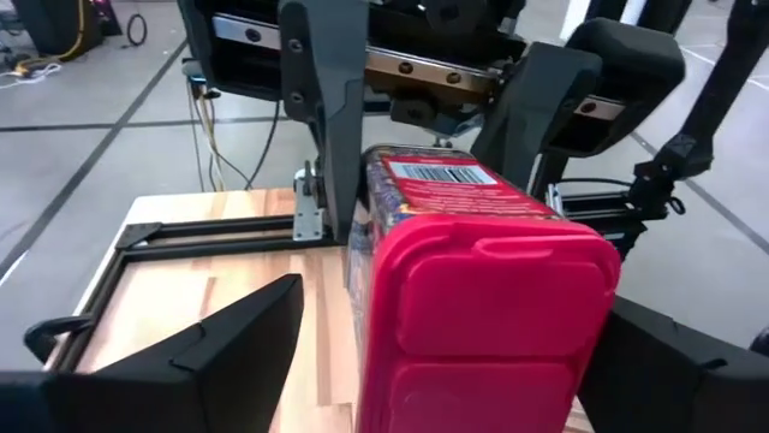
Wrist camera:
Does the red-lidded container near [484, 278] lie closer than 9 cm to the tips of the claw? True or false? true
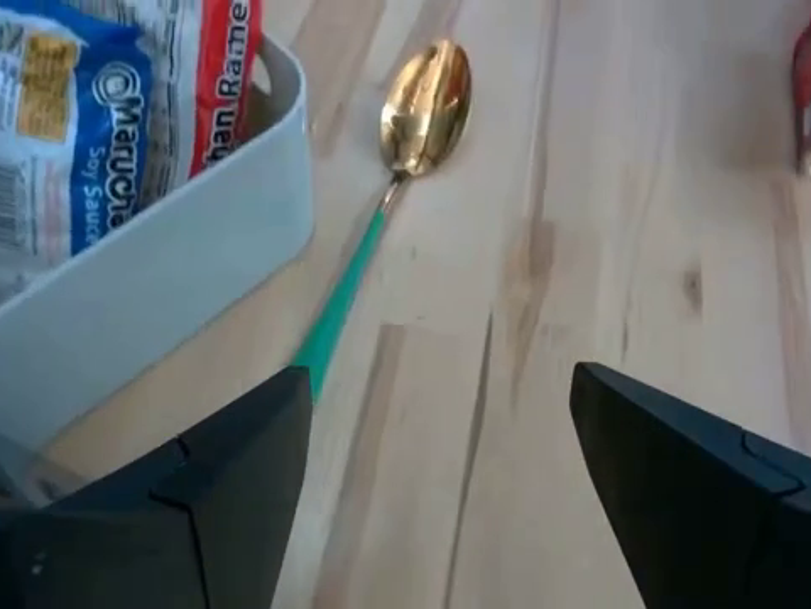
Does the green handle lie closer than 8 cm to the tips of the claw? True or false? false
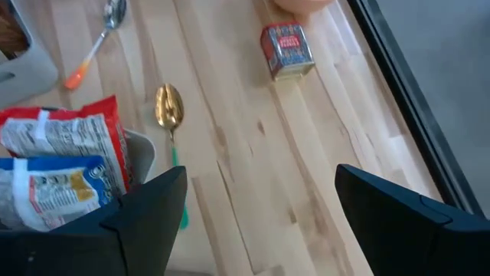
Does the green handle near [174, 158] lie closer than 52 cm to the tips of the claw? True or false? true
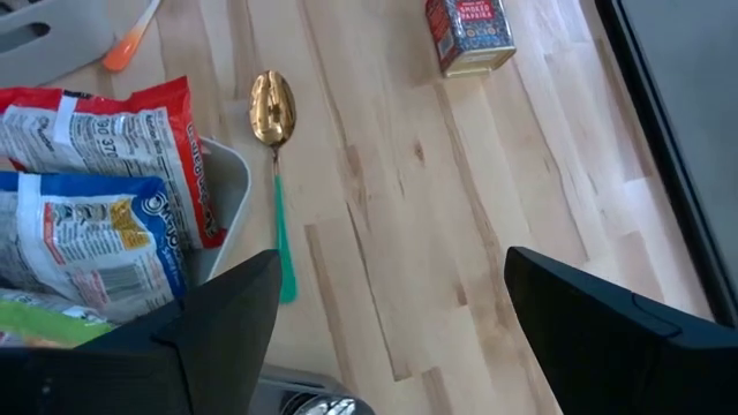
Does the spoon near [272, 114] lie closer than 10 cm to the tips of the claw? True or false? false
